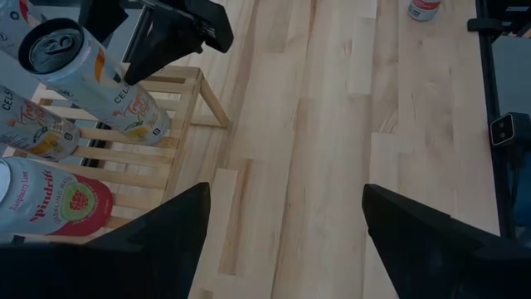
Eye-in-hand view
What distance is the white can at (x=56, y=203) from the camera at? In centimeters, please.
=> 24.8
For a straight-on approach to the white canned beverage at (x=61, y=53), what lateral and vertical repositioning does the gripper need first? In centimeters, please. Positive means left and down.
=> [17.6, -5.7]
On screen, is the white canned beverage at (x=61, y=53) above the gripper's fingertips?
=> yes
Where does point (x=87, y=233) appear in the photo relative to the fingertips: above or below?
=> below
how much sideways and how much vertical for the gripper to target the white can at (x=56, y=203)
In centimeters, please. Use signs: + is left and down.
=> [20.7, 7.4]
